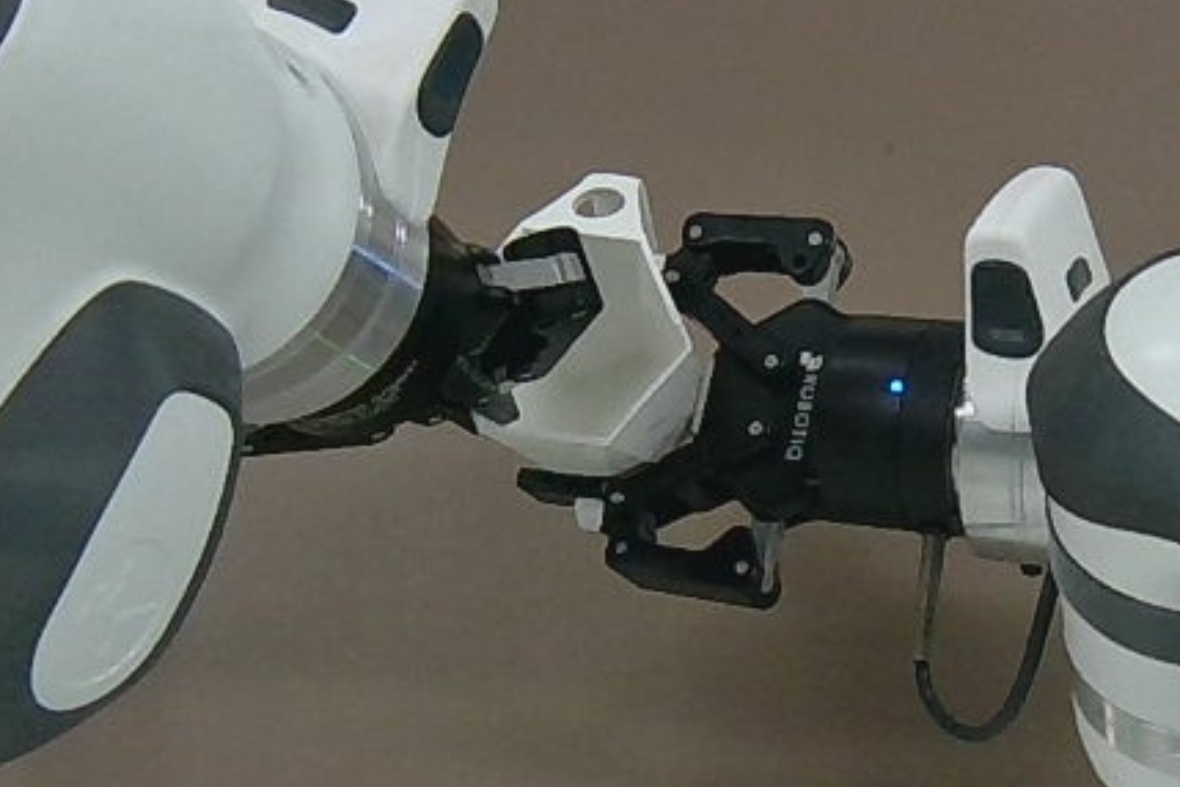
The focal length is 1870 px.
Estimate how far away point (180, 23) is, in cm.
35.1
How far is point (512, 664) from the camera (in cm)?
84.9
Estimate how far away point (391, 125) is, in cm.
44.6
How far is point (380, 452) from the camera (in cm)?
85.7
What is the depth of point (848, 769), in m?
0.847
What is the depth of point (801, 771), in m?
0.845
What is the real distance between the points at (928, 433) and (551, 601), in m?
0.286
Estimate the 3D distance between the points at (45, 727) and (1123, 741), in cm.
29.5
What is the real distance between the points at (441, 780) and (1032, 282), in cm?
40.0
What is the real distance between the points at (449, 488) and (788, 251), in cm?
24.9
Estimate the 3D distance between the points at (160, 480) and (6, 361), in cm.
3.8
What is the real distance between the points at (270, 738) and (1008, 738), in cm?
33.4
